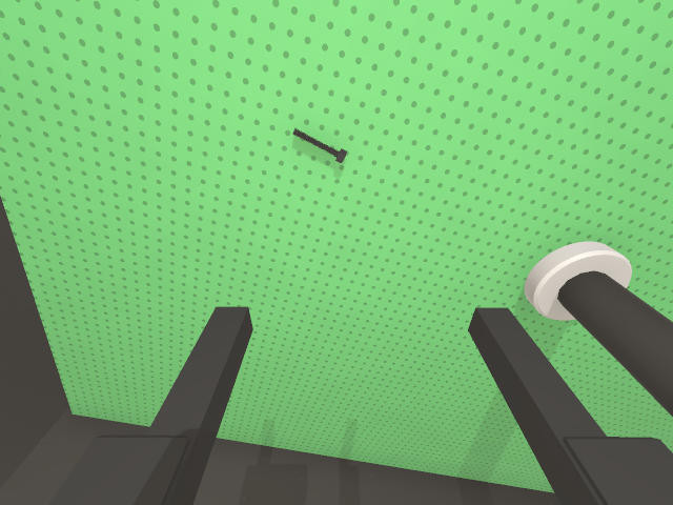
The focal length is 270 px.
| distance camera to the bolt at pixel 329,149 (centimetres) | 22.2 |
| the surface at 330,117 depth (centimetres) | 21.6 |
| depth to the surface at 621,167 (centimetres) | 23.3 |
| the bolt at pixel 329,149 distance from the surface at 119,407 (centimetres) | 51.6 |
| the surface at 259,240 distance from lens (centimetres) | 27.4 |
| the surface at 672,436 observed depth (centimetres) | 46.2 |
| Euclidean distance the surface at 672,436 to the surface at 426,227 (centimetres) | 61.4 |
